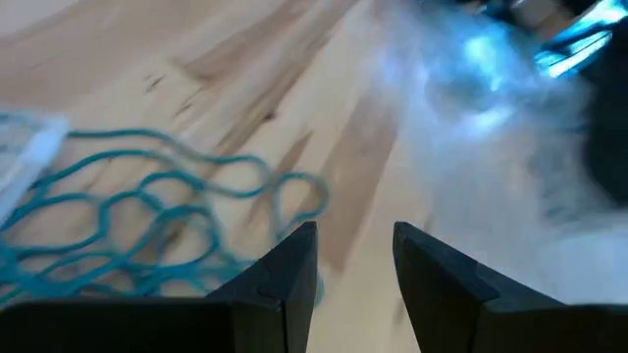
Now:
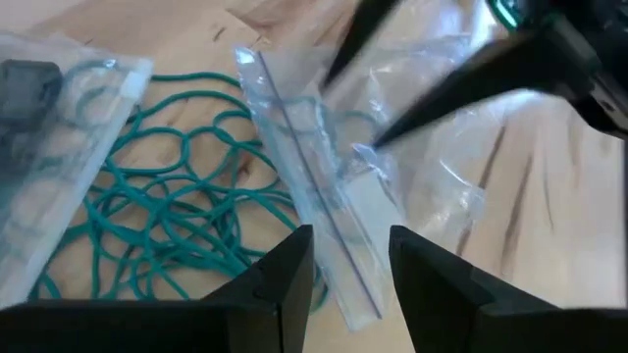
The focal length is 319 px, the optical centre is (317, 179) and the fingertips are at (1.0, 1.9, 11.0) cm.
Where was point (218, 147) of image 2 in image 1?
[143, 214]
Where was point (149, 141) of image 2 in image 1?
[58, 210]
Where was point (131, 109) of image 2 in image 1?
[38, 172]
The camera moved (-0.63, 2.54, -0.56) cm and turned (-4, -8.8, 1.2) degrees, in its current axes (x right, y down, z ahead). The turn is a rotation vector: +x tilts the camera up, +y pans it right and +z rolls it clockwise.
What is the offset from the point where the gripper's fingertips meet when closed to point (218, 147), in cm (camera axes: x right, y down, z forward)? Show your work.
Same point in image 1: (143, 214)
Lens distortion: small
Without the rotation = (143, 214) rotated by (4, 8.8, -1.2) degrees = (203, 193)
Parallax in y = 193 − 147 = 46 px
Pixels from centre = 193 − 179 = 14 px
Depth = (focal length × move down − pixels from centre × move ahead) ÷ parallax = (319 × 2.54 − 14 × (-0.56)) ÷ 46 = (810.26 − (-7.84)) ÷ 46 = 818.1 ÷ 46 = 17.8 cm
Right of the camera = (x − centre x) × depth ÷ focal length = (218 − 317) × 17.8 ÷ 319 = -5.5 cm
Down from the camera = (y − centre y) × depth ÷ focal length = (147 − 179) × 17.8 ÷ 319 = -1.8 cm
From the fingertips = (right, down, depth) − fingertips = (-5.5, -1.8, 17.8) − (1.0, 1.9, 11.0) = (-6.5, -3.7, 6.8) cm
Is that point where the fingertips would close? no
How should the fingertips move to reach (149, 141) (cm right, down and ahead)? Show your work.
Same point in image 1: (58, 210)
Lens distortion: small
Without the rotation = (58, 210) rotated by (4, 8.8, -1.2) degrees = (132, 190)
Parallax in y = 190 − 141 = 49 px
Pixels from centre = 190 − 179 = 11 px
Depth = (focal length × move down − pixels from centre × move ahead) ÷ parallax = (319 × 2.54 − 11 × (-0.56)) ÷ 49 = (810.26 − (-6.16)) ÷ 49 = 816.42 ÷ 49 = 16.7 cm
Right of the camera = (x − centre x) × depth ÷ focal length = (149 − 317) × 16.7 ÷ 319 = -8.8 cm
Down from the camera = (y − centre y) × depth ÷ focal length = (141 − 179) × 16.7 ÷ 319 = -2.0 cm
From the fingertips = (right, down, depth) − fingertips = (-8.8, -2.0, 16.7) − (1.0, 1.9, 11.0) = (-9.8, -3.9, 5.7) cm
Is that point where the fingertips would close? no
